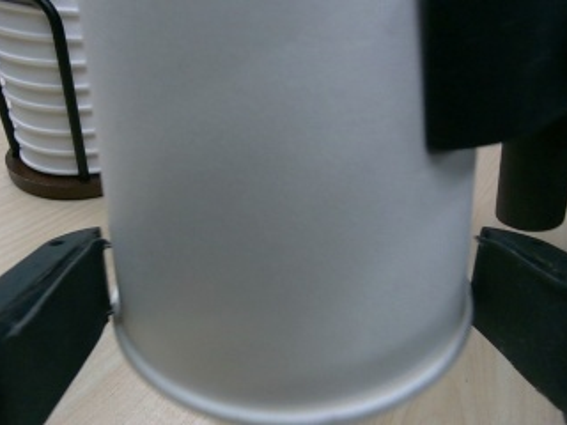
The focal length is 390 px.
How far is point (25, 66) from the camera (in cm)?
22.3
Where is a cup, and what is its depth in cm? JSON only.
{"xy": [284, 204], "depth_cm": 5.4}
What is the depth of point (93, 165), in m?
0.26
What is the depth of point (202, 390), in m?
0.07
